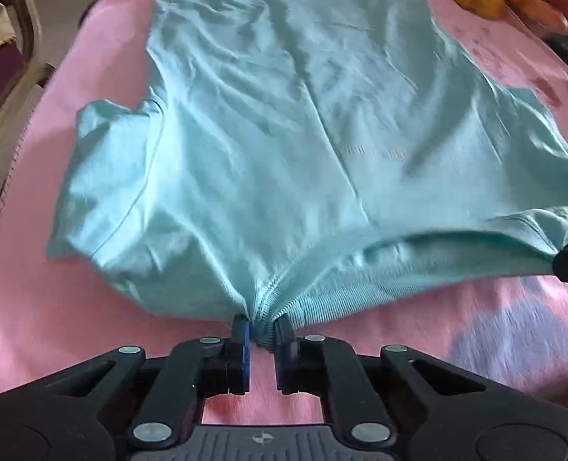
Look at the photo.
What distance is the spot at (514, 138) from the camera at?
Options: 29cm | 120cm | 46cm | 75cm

29cm

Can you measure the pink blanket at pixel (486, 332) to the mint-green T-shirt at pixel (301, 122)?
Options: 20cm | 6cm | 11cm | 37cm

20cm

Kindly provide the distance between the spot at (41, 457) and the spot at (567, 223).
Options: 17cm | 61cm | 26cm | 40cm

26cm

